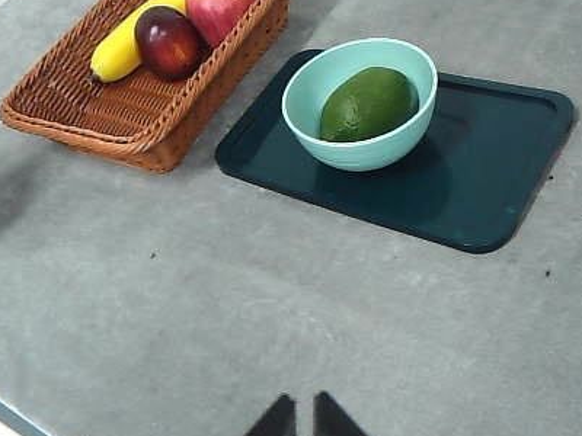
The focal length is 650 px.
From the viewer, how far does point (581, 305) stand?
1.342 feet

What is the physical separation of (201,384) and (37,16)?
1.919ft

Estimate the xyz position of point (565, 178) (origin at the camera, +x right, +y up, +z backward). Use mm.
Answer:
(199, 29, -476)

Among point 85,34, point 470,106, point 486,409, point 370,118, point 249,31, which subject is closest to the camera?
point 486,409

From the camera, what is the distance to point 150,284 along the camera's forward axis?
509 mm

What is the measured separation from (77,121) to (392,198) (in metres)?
0.332

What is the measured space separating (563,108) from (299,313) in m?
0.260

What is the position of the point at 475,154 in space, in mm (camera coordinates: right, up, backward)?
(142, 49, -508)

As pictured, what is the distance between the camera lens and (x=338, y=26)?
2.177ft

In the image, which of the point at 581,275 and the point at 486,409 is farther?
the point at 581,275

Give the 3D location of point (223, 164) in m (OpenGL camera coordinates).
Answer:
(-0.058, 0.046, -0.571)

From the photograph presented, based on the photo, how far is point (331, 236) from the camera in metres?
0.497

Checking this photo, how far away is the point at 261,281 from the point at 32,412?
0.606 feet

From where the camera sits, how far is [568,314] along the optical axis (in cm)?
40.8

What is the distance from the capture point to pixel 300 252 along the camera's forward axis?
49.3cm

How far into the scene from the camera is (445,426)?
1.250 ft

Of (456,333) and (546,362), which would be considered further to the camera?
(456,333)

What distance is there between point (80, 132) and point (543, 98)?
1.230 ft

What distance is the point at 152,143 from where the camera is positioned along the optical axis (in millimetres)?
534

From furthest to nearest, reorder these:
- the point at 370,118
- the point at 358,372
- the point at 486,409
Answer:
the point at 370,118, the point at 358,372, the point at 486,409

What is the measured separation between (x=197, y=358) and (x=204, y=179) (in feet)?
0.577

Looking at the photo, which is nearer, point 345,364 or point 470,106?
point 345,364

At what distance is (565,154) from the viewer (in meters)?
0.489
